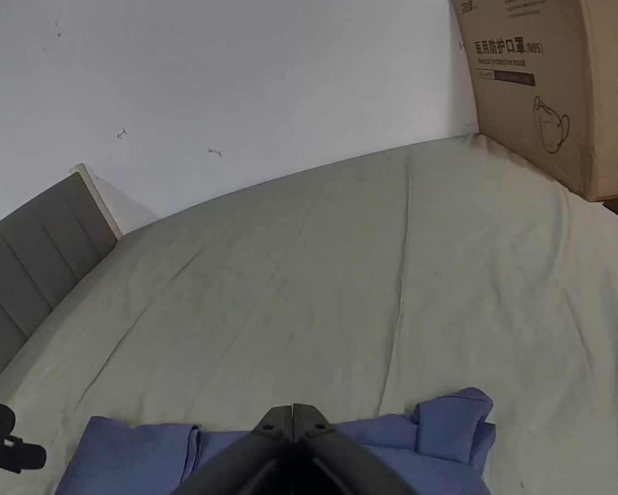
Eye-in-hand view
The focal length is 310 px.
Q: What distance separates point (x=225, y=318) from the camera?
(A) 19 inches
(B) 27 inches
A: A
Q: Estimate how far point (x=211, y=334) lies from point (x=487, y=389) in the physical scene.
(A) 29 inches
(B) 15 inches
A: B
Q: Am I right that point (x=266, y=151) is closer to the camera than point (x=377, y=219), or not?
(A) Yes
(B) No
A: B
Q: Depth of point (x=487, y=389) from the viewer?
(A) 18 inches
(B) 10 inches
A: B
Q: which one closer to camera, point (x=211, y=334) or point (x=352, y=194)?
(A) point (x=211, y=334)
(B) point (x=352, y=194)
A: A
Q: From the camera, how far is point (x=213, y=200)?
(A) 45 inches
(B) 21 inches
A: A
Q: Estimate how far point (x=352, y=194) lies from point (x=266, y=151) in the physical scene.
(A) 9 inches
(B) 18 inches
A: B
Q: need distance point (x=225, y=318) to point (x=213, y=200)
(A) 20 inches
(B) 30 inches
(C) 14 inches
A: B
